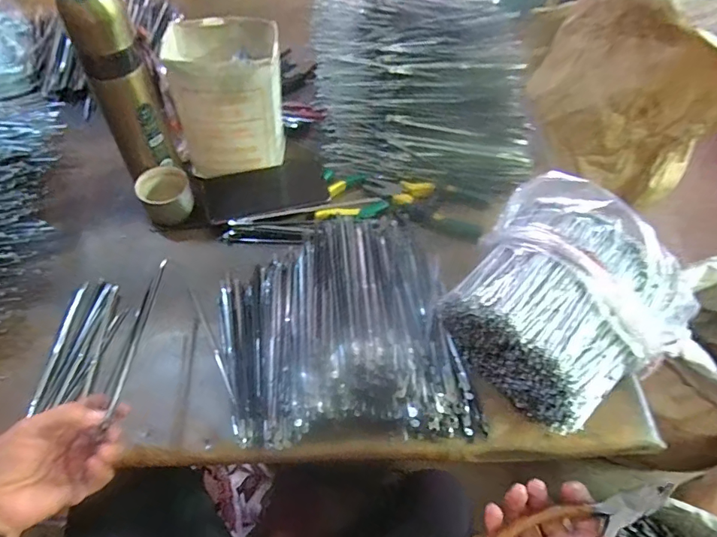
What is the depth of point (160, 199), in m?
0.55
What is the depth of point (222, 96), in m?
0.50
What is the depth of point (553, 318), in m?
0.41
